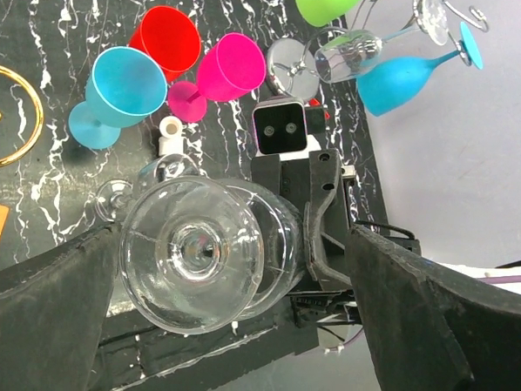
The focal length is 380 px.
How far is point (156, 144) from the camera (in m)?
0.61
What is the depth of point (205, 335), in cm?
60.1
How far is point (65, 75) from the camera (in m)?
0.55
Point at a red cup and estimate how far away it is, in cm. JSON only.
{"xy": [166, 37], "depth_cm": 50.5}
